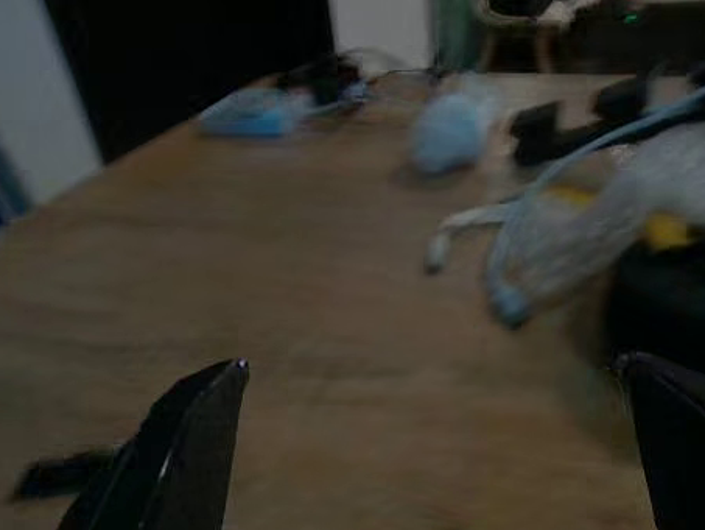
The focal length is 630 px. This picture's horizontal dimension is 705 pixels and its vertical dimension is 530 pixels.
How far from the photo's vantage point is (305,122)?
54.2 centimetres

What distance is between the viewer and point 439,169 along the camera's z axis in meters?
0.409

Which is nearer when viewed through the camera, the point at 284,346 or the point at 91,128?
the point at 284,346

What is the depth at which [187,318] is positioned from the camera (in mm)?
295

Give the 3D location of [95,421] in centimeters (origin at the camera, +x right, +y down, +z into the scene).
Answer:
(-9.5, 5.9, 24.3)

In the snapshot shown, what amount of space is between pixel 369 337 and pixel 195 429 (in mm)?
177

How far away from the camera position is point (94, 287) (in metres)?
0.337

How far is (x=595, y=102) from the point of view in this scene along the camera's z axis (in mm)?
365

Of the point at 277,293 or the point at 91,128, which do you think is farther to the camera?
the point at 91,128

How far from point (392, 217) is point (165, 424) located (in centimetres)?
28.0

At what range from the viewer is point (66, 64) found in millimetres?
884

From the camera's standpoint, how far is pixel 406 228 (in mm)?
342

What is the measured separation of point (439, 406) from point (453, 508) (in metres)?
0.044

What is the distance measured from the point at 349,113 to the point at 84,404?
0.362 meters

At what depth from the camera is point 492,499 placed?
0.181 metres

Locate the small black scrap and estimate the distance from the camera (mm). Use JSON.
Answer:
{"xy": [63, 473], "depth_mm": 221}

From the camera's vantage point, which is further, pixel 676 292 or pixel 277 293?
pixel 277 293

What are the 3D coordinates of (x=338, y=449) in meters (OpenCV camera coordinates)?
(-0.004, 0.061, 0.209)
